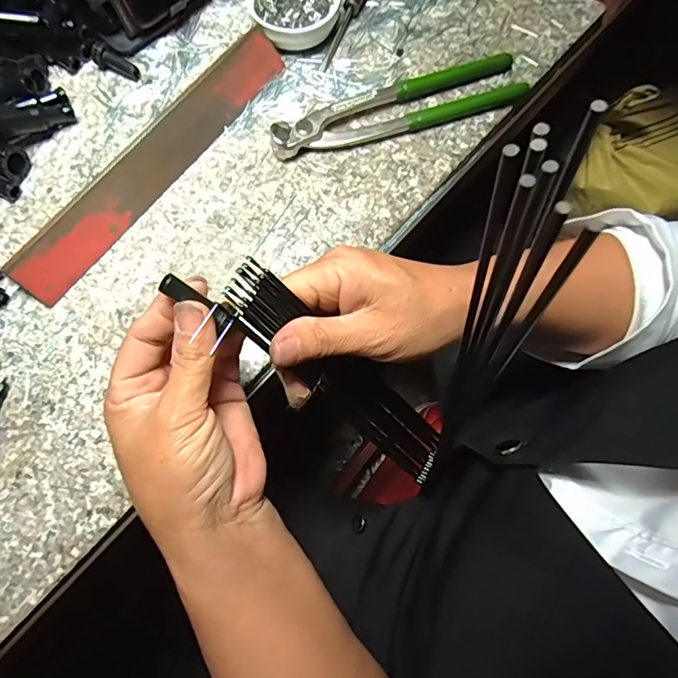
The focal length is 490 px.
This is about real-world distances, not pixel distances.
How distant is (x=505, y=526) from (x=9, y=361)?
0.320 m

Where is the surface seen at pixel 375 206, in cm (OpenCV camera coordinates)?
(2.6, -9.7, 36.1)

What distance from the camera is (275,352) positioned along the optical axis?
238 millimetres

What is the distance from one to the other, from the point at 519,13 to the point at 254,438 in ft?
1.374

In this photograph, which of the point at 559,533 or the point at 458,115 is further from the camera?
the point at 458,115

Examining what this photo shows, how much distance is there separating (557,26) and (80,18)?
0.388m

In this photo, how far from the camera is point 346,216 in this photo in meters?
0.357

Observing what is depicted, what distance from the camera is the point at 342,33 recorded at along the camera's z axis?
0.410 m

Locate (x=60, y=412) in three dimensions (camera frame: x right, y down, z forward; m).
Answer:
(-0.180, 0.048, 0.308)

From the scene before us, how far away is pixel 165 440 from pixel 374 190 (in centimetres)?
24.1

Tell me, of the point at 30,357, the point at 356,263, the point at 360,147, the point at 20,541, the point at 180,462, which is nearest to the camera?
the point at 180,462

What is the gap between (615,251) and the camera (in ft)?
1.008

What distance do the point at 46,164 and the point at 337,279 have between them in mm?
273

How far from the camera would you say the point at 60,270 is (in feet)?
1.082

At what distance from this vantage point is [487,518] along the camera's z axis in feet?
0.820

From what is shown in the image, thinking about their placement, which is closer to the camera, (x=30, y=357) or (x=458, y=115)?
(x=30, y=357)

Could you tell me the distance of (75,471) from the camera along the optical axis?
0.974 feet

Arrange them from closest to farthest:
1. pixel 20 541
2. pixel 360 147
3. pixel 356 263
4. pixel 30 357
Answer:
pixel 356 263 → pixel 20 541 → pixel 30 357 → pixel 360 147

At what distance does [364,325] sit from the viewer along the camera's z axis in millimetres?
250

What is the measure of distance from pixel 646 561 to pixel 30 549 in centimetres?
31.8

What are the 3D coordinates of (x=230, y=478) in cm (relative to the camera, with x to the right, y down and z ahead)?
(-5.2, 6.6, 22.8)

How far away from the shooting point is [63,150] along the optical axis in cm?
37.2

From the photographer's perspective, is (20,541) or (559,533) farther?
(20,541)
